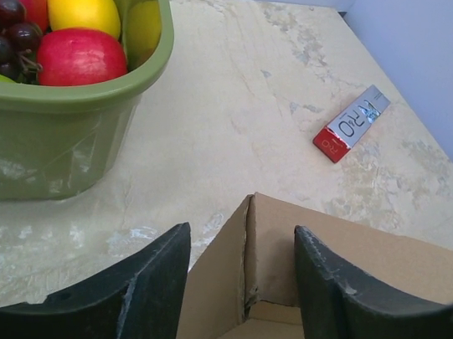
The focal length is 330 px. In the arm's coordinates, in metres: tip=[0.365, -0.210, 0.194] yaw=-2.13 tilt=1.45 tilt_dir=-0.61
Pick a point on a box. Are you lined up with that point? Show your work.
Box: pixel (239, 321)
Spot straight below the gripper: (228, 244)
Offset right in the image ≈ 0.005 m
Offset up in the image ≈ -0.036 m
Image right, in the arm's axes = (cos(yaw), sin(yaw)) = (cos(-2.13), sin(-2.13)) = (-0.531, -0.848)
Image up, in the arm's axes = (-sin(yaw), cos(yaw)) = (0.848, -0.531)
Move = offset right * image right + offset up * image up = 0.005 * (-0.531, -0.848) + (-0.036) * (0.848, -0.531) = (-0.033, 0.015) m
New position = tip + move = (0.365, -0.210) + (-0.033, 0.015) = (0.332, -0.195) m
Length of the move = sqrt((-0.033)^2 + 0.015^2) = 0.036 m
Lined up (within 0.02 m)? 0.036 >= 0.02, so no
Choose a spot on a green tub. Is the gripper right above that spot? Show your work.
Green tub: pixel (55, 138)
Spot straight below the gripper: (228, 244)
Offset right in the image ≈ -0.098 m
Offset up in the image ≈ 0.066 m
Image right, in the arm's axes = (cos(yaw), sin(yaw)) = (cos(-2.13), sin(-2.13)) = (-0.531, -0.848)
Image up, in the arm's axes = (-sin(yaw), cos(yaw)) = (0.848, -0.531)
Move = offset right * image right + offset up * image up = -0.098 * (-0.531, -0.848) + 0.066 * (0.848, -0.531) = (0.108, 0.048) m
New position = tip + move = (0.365, -0.210) + (0.108, 0.048) = (0.473, -0.162) m
Length of the move = sqrt(0.108^2 + 0.048^2) = 0.118 m
Lined up (within 0.02 m)? 0.118 >= 0.02, so no
